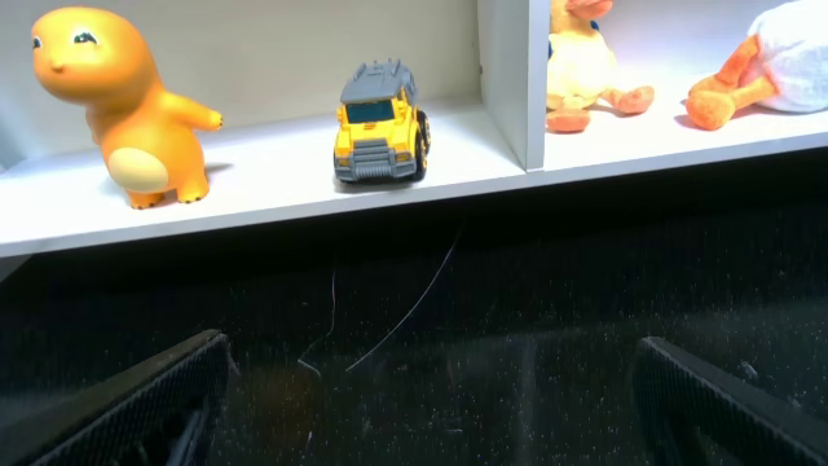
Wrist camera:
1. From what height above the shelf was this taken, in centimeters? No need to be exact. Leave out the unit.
15
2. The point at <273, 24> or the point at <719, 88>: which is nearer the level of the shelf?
point at <719, 88>
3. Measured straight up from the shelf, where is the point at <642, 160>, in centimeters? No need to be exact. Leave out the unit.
0
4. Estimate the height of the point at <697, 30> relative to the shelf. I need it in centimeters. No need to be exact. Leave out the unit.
4
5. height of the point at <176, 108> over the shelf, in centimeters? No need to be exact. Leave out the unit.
7
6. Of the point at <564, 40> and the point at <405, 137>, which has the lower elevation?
point at <405, 137>
